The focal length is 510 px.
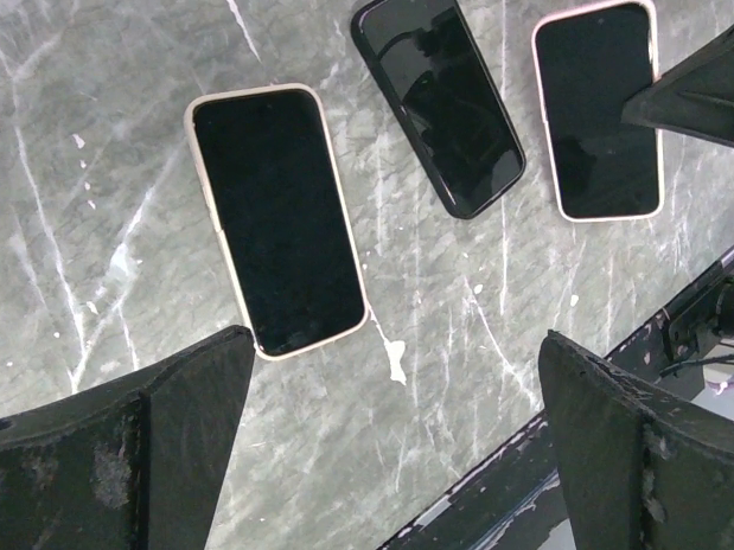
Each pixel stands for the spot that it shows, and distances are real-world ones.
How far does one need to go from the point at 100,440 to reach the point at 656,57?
0.35m

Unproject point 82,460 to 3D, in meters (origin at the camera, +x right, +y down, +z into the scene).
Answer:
(-0.041, 0.027, 0.077)

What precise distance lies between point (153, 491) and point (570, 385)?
89 mm

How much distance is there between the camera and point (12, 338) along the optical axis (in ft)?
0.86

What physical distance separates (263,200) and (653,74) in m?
0.25

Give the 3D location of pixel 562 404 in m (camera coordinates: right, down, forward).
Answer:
(0.047, 0.031, 0.120)

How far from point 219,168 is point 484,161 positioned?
17.9 centimetres

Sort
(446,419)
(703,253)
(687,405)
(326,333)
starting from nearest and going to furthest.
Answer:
1. (687,405)
2. (326,333)
3. (446,419)
4. (703,253)

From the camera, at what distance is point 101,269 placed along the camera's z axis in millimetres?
273

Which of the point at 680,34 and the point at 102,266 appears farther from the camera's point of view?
the point at 680,34

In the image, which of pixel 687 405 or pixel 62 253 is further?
pixel 62 253

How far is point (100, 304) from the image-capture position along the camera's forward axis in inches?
10.83

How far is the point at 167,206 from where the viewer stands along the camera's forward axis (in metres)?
0.28

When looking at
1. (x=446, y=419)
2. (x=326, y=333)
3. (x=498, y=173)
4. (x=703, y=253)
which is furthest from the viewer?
(x=703, y=253)

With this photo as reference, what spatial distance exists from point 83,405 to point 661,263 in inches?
20.22

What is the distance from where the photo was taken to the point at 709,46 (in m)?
0.29

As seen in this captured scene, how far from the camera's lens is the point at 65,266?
0.875ft

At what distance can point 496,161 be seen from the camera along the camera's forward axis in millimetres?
360

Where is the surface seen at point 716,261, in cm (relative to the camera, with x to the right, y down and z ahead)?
(38.2, -1.5, 52.2)

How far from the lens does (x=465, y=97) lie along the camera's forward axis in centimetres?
34.2

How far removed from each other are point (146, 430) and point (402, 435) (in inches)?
11.68

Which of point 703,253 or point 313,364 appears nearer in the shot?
point 313,364

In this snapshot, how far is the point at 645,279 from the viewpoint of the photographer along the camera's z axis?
0.47m
